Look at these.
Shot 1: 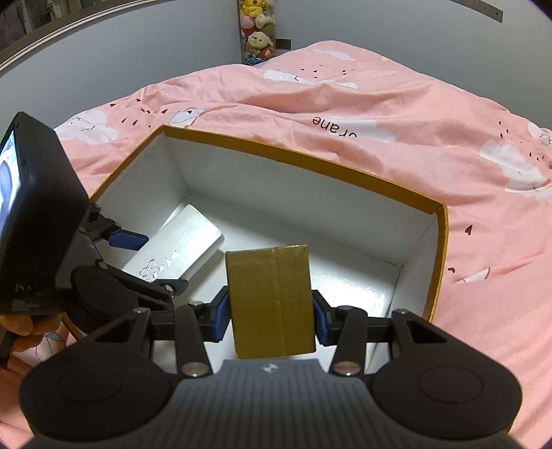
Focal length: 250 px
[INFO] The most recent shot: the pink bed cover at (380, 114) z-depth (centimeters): 39.6
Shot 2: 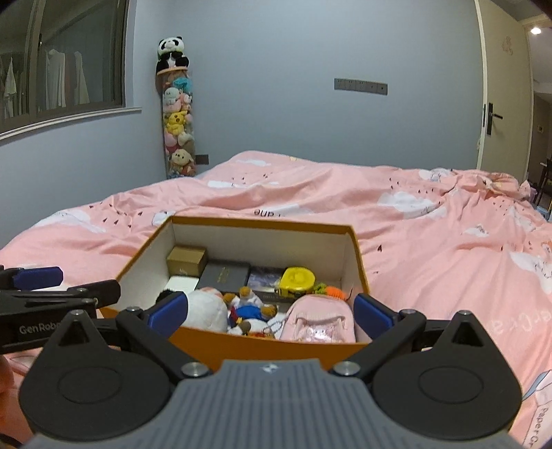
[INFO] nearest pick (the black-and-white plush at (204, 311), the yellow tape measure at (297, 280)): black-and-white plush
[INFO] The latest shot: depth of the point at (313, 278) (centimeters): 37.0
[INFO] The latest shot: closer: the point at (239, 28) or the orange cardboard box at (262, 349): orange cardboard box at (262, 349)
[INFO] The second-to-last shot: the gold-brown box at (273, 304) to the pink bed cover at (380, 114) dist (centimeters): 41.8
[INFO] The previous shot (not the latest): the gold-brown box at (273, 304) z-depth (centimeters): 11.7
